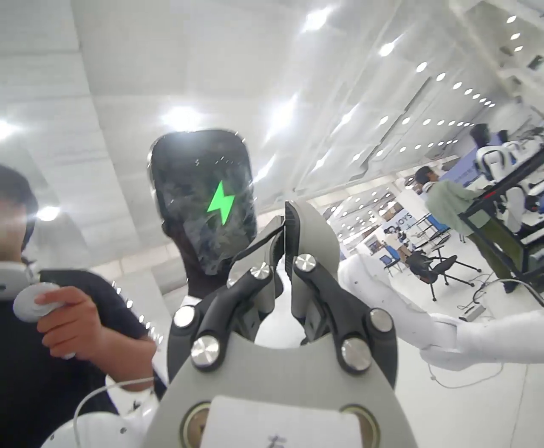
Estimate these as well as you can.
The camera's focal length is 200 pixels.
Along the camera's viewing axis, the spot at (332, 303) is 0.07 metres out.
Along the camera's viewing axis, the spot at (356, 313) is 0.07 metres out.
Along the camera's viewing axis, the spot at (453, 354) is 0.41 metres out.
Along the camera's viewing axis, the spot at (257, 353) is 0.06 metres out.
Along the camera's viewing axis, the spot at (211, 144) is 0.30 metres out.
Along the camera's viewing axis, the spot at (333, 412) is 0.05 metres out.
